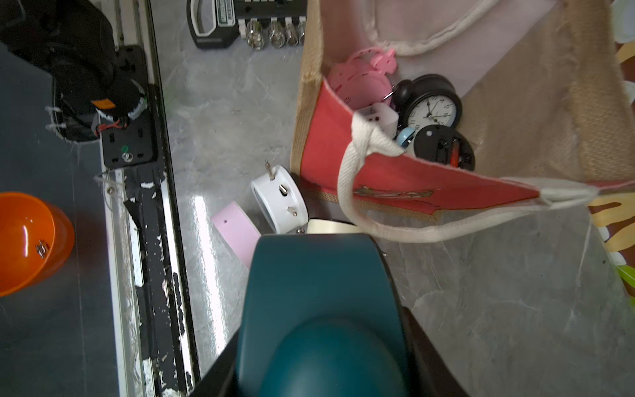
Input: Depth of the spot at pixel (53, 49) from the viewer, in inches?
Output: 8.8 in
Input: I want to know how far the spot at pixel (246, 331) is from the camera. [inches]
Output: 2.6 in
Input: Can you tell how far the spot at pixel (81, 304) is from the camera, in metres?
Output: 0.300 m
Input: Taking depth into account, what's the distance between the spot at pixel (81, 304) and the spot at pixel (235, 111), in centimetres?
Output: 33.6 cm
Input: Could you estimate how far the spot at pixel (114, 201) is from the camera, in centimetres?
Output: 33.1 cm
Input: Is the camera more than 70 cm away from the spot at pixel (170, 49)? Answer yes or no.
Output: no
